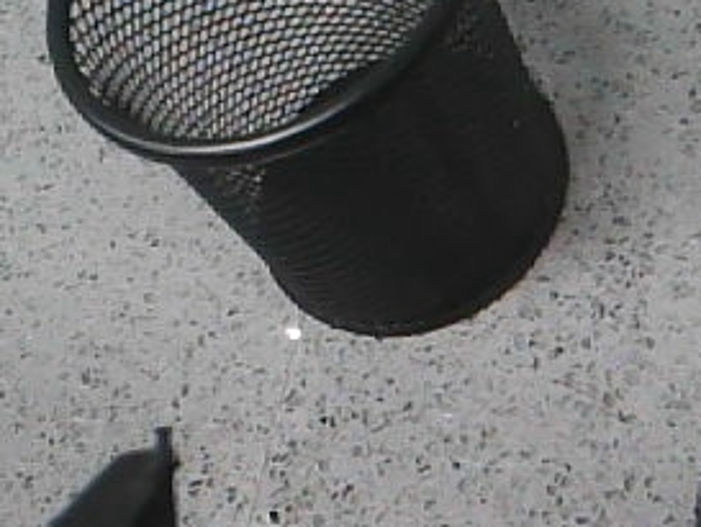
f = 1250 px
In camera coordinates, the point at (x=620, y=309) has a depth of two hundred eighty-two millimetres.
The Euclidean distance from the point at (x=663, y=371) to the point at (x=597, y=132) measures sixty-five millimetres.
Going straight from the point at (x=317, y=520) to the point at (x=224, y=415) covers thirty-seven millimetres.
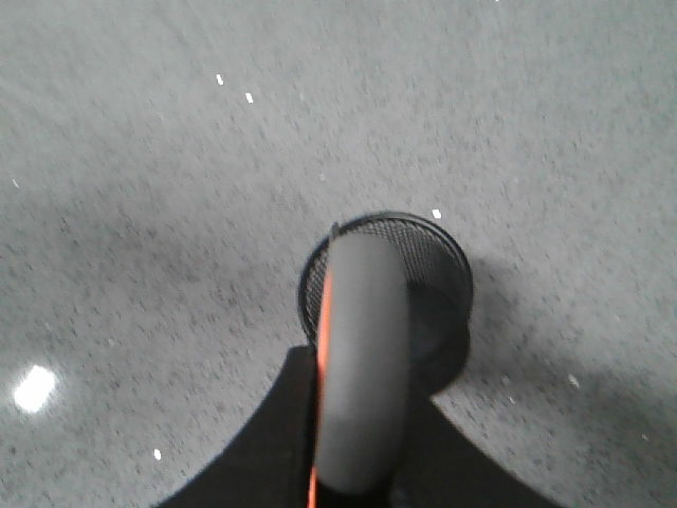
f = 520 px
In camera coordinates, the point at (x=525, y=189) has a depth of three hundred seventy-two millimetres.
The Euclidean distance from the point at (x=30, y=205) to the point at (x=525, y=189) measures four hundred thirty-five millimetres.
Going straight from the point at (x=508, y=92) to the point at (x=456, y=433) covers three hundred eighty-seven millimetres.
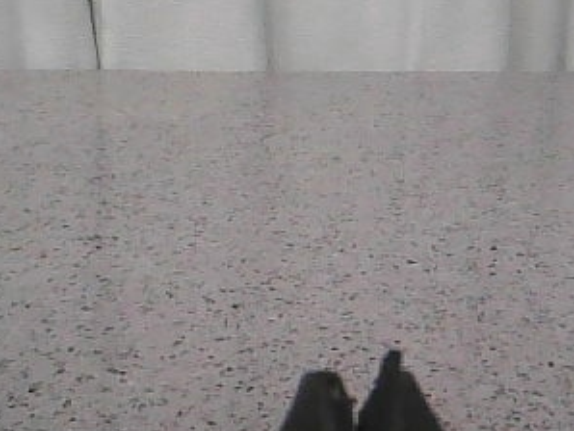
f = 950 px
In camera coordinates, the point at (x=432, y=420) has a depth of ninety-nine millimetres.
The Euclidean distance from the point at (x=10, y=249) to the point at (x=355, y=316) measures one hundred thirty-nine millimetres.
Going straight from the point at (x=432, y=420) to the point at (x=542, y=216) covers three hundred seventeen millimetres.
